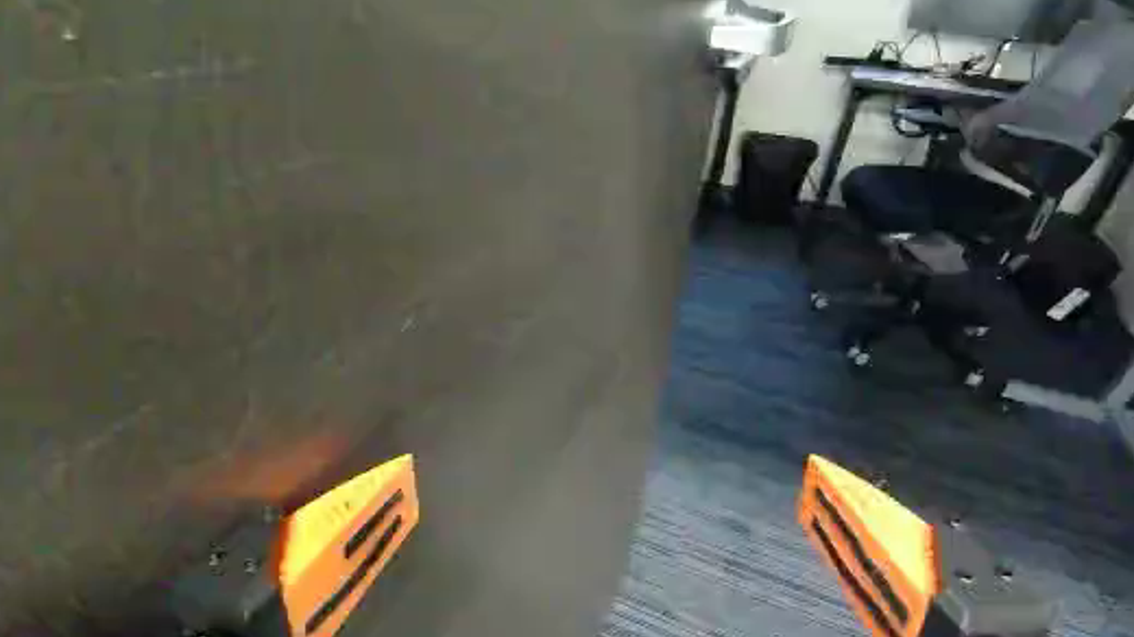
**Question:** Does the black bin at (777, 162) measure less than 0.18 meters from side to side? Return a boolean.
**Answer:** False

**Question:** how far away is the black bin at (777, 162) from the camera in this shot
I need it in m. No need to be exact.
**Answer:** ~2.6 meters

